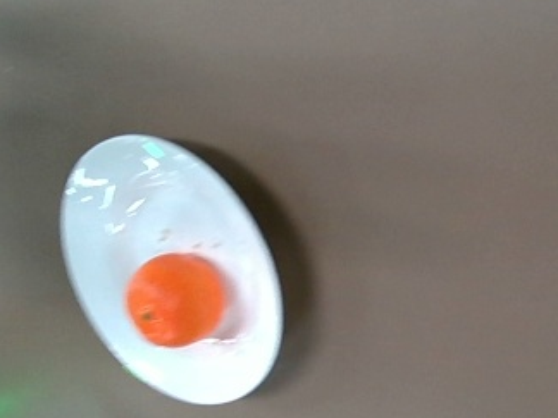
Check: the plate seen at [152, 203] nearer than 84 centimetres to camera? yes
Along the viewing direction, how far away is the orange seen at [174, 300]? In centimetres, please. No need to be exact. Somewhere near 51 centimetres.
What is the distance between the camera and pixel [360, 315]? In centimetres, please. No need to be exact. 48 centimetres from the camera.
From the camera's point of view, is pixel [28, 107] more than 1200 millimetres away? no
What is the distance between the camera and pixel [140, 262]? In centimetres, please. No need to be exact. Somewhere near 59 centimetres.
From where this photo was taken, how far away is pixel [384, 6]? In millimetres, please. Somewhere near 402 millimetres.
